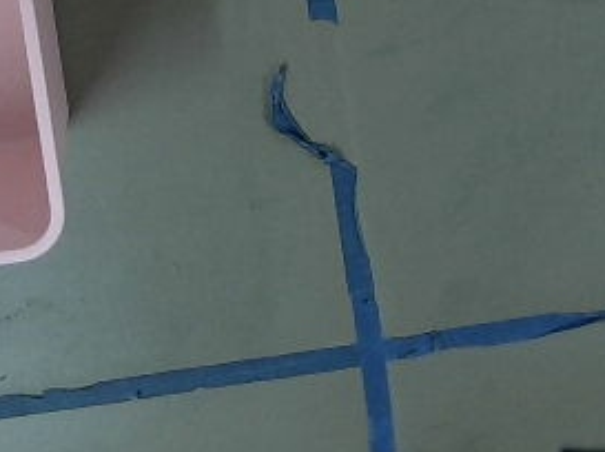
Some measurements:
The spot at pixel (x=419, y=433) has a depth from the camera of 44 cm.
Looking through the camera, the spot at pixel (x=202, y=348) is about 42 cm away.
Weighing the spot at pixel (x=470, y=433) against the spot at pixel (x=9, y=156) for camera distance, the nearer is the spot at pixel (x=9, y=156).
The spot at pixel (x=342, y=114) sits 39 cm from the camera.
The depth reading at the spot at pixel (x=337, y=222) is 40 cm.
